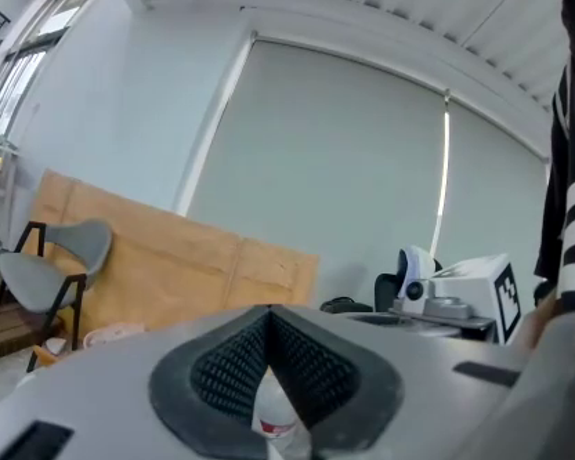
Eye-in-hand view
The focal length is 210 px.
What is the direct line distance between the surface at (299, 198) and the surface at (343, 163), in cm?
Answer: It comes to 38.7 centimeters.
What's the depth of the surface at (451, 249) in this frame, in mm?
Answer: Somewhere near 1411 millimeters.
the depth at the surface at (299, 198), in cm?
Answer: 131.4 centimeters from the camera.
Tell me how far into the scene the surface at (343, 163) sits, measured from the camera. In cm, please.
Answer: Its depth is about 133.6 centimeters.
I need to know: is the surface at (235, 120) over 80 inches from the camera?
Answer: Nope
